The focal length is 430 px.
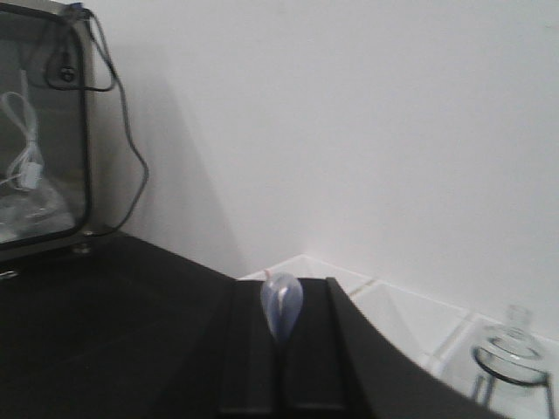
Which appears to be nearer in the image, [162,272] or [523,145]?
[523,145]

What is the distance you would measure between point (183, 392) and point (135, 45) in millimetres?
1132

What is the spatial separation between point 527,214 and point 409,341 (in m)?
0.274

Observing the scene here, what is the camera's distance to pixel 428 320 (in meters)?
0.685

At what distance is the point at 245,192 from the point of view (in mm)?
917

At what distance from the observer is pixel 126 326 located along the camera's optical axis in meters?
0.758

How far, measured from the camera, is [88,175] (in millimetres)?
1029

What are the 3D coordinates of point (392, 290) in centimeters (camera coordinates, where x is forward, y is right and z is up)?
(72.3, 19.0, -15.9)

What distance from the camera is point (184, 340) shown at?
723mm

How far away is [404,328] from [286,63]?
51.3 cm

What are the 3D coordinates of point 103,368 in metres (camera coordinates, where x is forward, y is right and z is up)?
(0.641, -0.260, -0.257)

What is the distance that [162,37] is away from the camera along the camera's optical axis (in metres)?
1.006

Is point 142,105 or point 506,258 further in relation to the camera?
point 142,105

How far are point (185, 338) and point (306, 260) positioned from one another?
25.8 centimetres

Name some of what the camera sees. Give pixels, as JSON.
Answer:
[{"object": "clear pipette", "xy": [281, 305]}]

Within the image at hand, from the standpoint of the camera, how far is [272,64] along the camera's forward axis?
82.4 cm

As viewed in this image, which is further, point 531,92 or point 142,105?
point 142,105

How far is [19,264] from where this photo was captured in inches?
37.97
